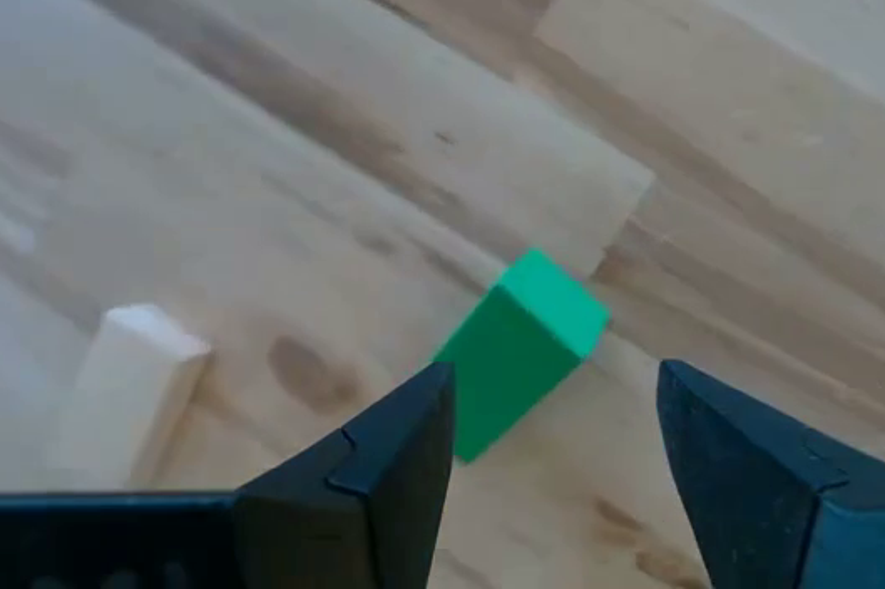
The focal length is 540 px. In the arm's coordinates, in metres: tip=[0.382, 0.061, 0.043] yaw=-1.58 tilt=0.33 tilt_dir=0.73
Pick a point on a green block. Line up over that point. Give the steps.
Green block: at (526, 337)
Spot straight below the gripper: (580, 349)
Error right in the picture ~ -0.014 m
Error up in the picture ~ 0.002 m
Picture right, in the arm's axes = (cos(yaw), sin(yaw)) = (cos(-1.58), sin(-1.58)) = (-0.009, -1.000)
Picture up, in the arm's axes = (-sin(yaw), cos(yaw)) = (1.000, -0.009)
Move = error right * picture right + error up * picture up = -0.014 * (-0.009, -1.000) + 0.002 * (1.000, -0.009) = (0.002, 0.014) m
Goal = tip + move = (0.382, 0.061) + (0.002, 0.014) = (0.384, 0.075) m
Distance to move = sqrt(0.002**2 + 0.014**2) = 0.014 m
Lined up already (within 0.02 m)? 0.014 < 0.02, so yes
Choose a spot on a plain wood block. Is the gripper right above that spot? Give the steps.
Plain wood block: at (143, 365)
Spot straight below the gripper: (580, 349)
Error right in the picture ~ -0.137 m
Error up in the picture ~ -0.014 m
Picture right, in the arm's axes = (cos(yaw), sin(yaw)) = (cos(-1.58), sin(-1.58)) = (-0.009, -1.000)
Picture up, in the arm's axes = (-sin(yaw), cos(yaw)) = (1.000, -0.009)
Move = error right * picture right + error up * picture up = -0.137 * (-0.009, -1.000) + (-0.014) * (1.000, -0.009) = (-0.013, 0.137) m
Goal = tip + move = (0.382, 0.061) + (-0.013, 0.137) = (0.369, 0.198) m
Distance to move = sqrt((-0.013)**2 + 0.137**2) = 0.138 m
Lined up (within 0.02 m)? 0.138 >= 0.02, so no
